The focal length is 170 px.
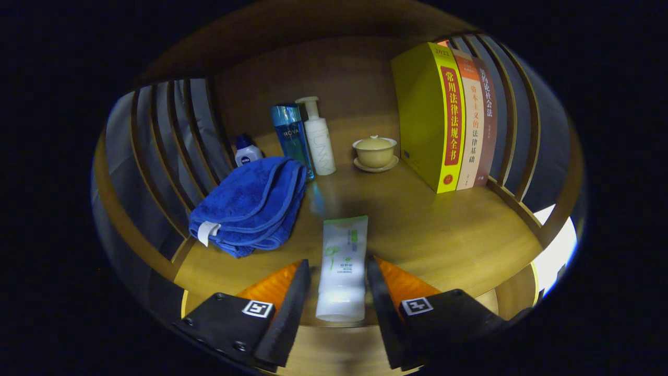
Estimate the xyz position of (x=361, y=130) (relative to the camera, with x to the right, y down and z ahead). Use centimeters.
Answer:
(4.9, -15.6, 33.7)

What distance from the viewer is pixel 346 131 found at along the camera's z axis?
338 millimetres

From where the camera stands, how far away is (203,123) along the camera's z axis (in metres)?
0.244

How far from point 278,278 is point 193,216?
0.655 feet

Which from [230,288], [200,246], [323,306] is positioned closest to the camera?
[323,306]

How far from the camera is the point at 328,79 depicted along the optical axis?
268 millimetres

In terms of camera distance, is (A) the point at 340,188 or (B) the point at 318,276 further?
(A) the point at 340,188

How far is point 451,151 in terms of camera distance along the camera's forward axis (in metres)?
0.194

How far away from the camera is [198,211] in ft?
0.638

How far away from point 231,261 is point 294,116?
279 mm

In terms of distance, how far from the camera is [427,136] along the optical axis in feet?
0.751

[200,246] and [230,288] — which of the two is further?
[200,246]

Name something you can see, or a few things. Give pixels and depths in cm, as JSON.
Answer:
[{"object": "saucer", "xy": [384, 168], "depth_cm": 30.1}]

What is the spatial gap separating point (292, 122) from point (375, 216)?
22.4cm

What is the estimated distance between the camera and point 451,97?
0.146 meters

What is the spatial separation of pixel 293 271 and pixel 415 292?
9.1 centimetres

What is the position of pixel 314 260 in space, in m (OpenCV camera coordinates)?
(-0.026, 0.081, 0.171)

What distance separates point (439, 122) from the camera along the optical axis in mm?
181
